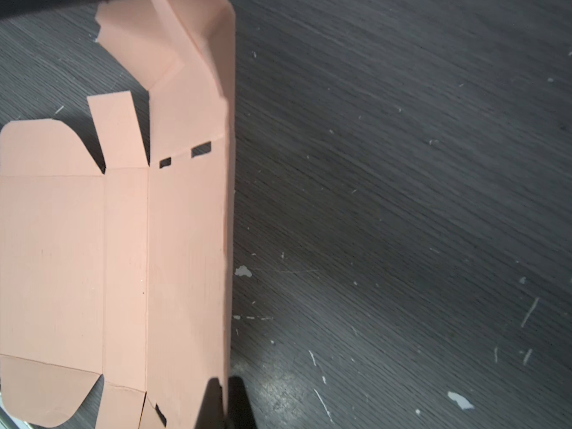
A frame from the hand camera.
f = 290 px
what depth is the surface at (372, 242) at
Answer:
Estimated at 183 millimetres.
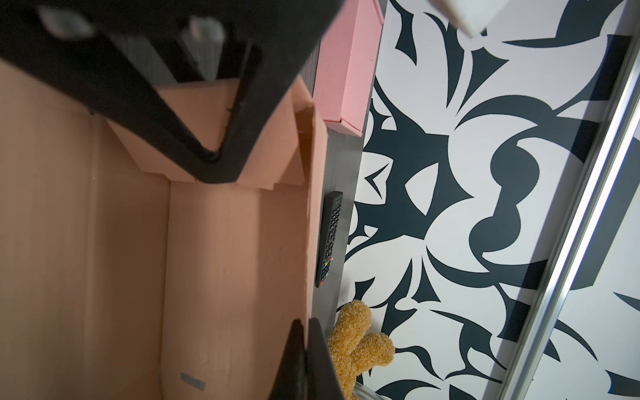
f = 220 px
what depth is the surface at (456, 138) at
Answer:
Estimated at 489 millimetres.
